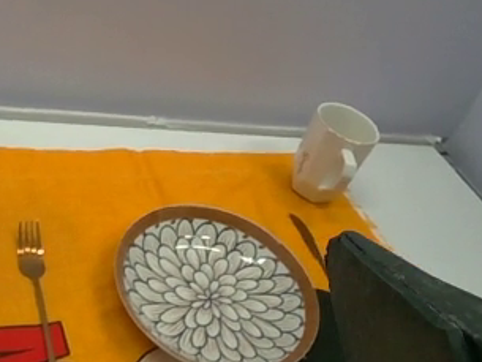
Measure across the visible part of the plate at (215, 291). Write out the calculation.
Physical span ≈ 20.3 cm
Edges: (121, 244), (313, 341)
Apparent span = √((313 - 121)² + (341 - 244)²) = 215 px
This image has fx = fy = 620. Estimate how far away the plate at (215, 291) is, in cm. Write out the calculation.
Depth = focal length · physical span / apparent span = 620 · 20.3 / 215 = 58.5 cm
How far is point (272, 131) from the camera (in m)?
0.908
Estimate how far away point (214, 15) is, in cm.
77.0
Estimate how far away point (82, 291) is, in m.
0.572
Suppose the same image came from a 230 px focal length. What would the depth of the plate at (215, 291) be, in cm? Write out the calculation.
Depth = focal length · physical span / apparent span = 230 · 20.3 / 215 = 21.7 cm
